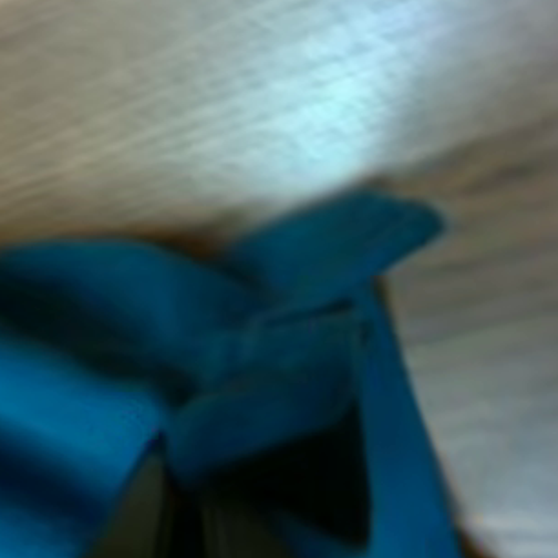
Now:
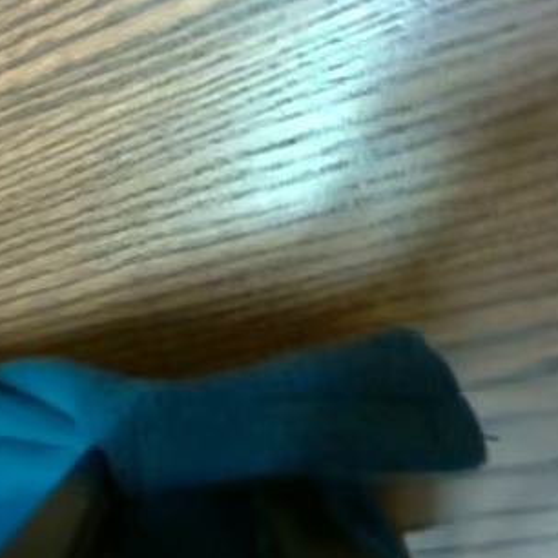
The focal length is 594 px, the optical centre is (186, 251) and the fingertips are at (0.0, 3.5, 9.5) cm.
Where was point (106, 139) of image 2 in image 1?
[155, 11]
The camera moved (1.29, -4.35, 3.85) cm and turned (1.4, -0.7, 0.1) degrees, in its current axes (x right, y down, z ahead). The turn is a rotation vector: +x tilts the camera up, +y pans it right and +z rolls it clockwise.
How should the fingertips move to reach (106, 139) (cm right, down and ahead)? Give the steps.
Match in image 1: (155, 11)
Lens distortion: small
Corrected for the turn = (155, 11) rotated by (-1.4, 0.7, -0.1) degrees = (162, 28)
Shift in y = 28 - 139 = -111 px
Pixels from centre = 28 - 251 = -223 px
Depth = (focal length * move down - pixels from centre * move ahead) / shift = (594 * (-4.35) - (-223) * 3.85) / (-111) = (-2583.9 - (-858.55)) / (-111) = -1725.35 / (-111) = 15.5 cm
Right of the camera = (x - centre x) * depth / focal length = (106 - 186) * 15.5 / 594 = -2.1 cm
Down from the camera = (y - centre y) * depth / focal length = (139 - 251) * 15.5 / 594 = -2.9 cm
Offset = (right, down, depth) - fingertips = (-2.1, -2.9, 15.5) - (0.0, 3.5, 9.5) = (-2.1, -6.4, 6.0) cm
Between the fingers? no
